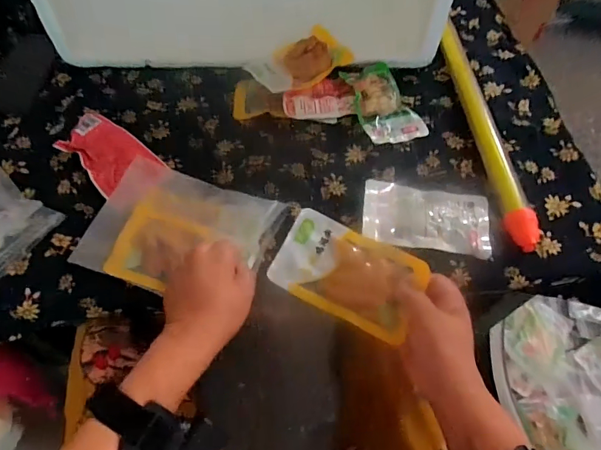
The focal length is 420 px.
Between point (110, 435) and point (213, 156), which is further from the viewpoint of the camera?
point (213, 156)

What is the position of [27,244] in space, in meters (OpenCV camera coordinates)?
(-0.288, 0.020, 0.442)

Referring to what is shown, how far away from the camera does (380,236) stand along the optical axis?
1.460 ft

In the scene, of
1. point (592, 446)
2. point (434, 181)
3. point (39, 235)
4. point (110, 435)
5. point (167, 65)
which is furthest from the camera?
point (592, 446)

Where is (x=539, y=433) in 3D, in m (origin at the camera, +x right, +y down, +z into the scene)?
(0.407, 0.355, 0.715)

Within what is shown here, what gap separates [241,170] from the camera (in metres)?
0.51

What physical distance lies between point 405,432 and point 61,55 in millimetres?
634

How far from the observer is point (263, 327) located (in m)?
0.89

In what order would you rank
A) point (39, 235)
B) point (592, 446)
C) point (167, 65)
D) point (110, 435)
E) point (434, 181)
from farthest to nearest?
point (592, 446) → point (167, 65) → point (434, 181) → point (39, 235) → point (110, 435)

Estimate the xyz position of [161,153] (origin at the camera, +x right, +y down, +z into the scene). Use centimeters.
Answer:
(-17.3, -8.9, 52.3)

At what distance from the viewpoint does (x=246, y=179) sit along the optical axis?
1.631ft

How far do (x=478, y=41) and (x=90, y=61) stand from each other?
582 millimetres

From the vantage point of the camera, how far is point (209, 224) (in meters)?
0.45

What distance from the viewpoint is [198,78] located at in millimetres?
603

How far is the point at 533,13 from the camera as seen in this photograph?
4.382 ft

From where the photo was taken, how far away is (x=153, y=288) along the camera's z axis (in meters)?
0.41

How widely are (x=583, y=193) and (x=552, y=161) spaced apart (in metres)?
0.06

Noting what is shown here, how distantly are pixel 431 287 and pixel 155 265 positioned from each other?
0.874 feet

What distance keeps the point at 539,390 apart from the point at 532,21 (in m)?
1.16

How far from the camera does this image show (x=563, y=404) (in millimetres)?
744

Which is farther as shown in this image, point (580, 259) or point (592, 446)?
point (592, 446)

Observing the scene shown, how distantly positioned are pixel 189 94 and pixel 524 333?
2.435 feet

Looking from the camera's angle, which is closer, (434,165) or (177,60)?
(434,165)
